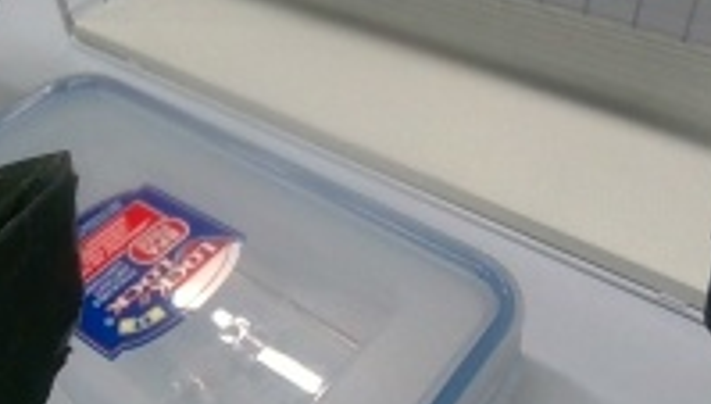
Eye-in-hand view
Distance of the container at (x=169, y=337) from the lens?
about 7.5 inches
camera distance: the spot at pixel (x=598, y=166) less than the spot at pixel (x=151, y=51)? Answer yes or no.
yes
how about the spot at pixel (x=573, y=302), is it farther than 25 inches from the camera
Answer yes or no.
no
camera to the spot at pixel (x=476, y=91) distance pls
about 14.3 inches
